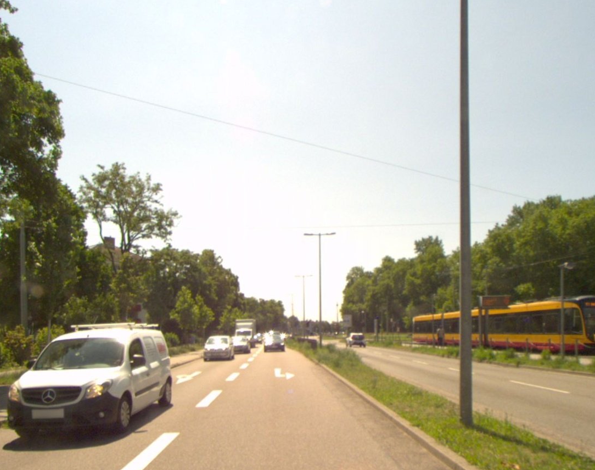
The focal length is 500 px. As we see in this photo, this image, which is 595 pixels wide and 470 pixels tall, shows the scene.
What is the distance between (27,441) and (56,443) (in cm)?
45

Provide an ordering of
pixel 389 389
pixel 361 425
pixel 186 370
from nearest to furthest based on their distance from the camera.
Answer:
pixel 361 425 → pixel 389 389 → pixel 186 370

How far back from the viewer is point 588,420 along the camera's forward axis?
8629 mm

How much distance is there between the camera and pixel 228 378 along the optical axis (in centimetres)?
1808

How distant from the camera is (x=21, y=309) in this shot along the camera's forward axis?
3507cm

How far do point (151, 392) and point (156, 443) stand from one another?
2220 millimetres

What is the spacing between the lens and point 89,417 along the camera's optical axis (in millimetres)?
6920

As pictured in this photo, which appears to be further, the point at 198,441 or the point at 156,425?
the point at 156,425

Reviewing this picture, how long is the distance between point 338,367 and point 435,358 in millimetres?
11367

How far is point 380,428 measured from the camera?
309 inches

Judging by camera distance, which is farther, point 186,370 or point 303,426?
point 186,370

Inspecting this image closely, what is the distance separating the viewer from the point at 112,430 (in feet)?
23.2

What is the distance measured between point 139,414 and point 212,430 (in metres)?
1.40

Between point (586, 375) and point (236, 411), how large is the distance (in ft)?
42.3

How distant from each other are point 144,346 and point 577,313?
2845 cm

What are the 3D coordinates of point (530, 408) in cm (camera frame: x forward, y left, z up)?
(1009, -485, -360)

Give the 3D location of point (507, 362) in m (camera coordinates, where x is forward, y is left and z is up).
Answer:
(22.65, -9.62, -5.88)

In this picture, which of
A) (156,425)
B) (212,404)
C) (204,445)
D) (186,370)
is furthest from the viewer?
(186,370)

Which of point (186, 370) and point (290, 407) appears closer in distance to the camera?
point (290, 407)

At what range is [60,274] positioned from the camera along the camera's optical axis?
18.5 meters

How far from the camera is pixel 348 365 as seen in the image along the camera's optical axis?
19.9 m

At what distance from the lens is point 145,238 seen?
135 ft

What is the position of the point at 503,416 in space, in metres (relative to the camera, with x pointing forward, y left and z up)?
(9.16, -3.91, -3.44)
